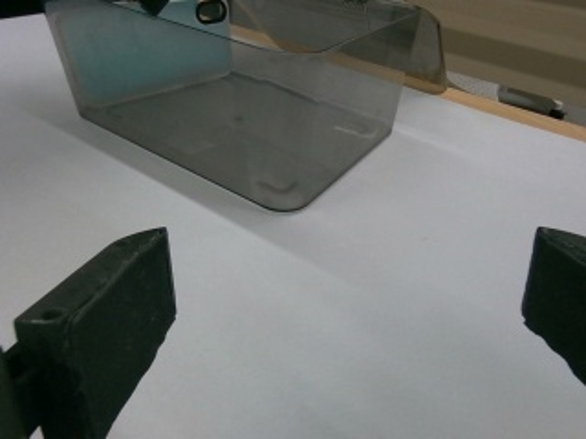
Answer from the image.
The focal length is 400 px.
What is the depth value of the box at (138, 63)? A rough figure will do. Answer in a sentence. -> The camera sees the box at (138, 63) at a depth of 25 cm.
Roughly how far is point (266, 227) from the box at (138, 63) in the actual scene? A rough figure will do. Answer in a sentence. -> Between point (266, 227) and the box at (138, 63), the distance is 13 cm.
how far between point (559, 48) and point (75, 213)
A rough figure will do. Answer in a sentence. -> Taking depth into account, point (559, 48) and point (75, 213) are 139 cm apart.
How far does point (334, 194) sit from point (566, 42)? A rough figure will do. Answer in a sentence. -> A string stretched from point (566, 42) to point (334, 194) would measure 126 cm.
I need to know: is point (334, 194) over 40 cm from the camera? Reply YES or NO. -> NO
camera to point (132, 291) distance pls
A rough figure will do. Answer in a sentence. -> The camera is separated from point (132, 291) by 8 cm.
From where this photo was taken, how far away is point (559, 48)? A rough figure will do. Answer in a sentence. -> From where the picture was taken, point (559, 48) is about 114 cm away.
